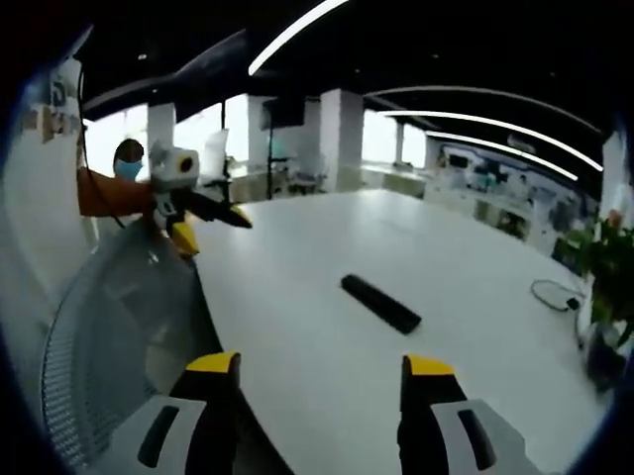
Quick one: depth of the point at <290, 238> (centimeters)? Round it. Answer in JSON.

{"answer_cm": 53}

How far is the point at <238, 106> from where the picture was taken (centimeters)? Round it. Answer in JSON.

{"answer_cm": 264}

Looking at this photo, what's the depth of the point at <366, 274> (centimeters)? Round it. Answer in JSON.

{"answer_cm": 40}

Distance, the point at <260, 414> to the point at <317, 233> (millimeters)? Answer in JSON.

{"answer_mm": 466}

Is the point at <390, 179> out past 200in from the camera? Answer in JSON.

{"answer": false}

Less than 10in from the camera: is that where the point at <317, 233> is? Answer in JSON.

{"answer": false}

